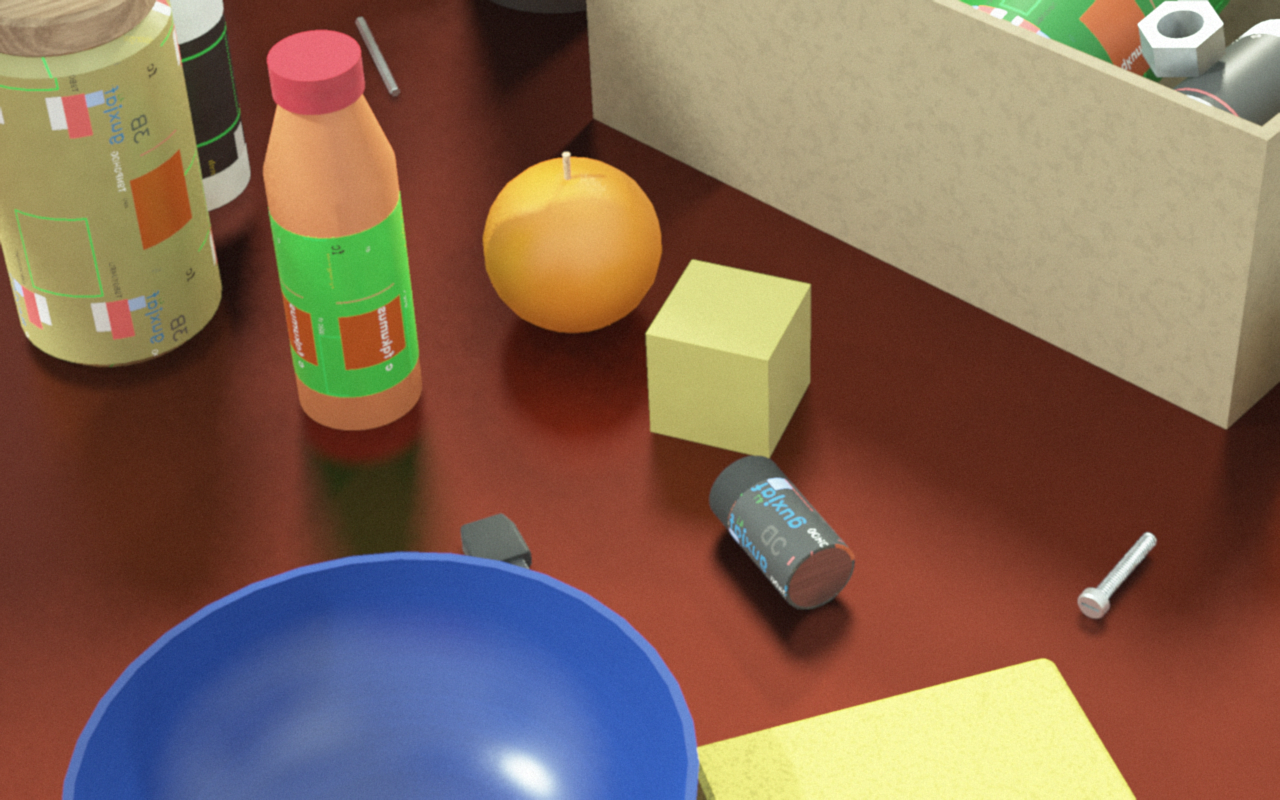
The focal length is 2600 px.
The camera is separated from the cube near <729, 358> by 86.9 centimeters.
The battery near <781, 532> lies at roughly 82.7 centimeters from the camera.
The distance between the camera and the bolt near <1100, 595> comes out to 82.2 centimeters.
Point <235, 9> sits 113.0 centimeters from the camera.
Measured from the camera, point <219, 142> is 100.2 centimeters away.
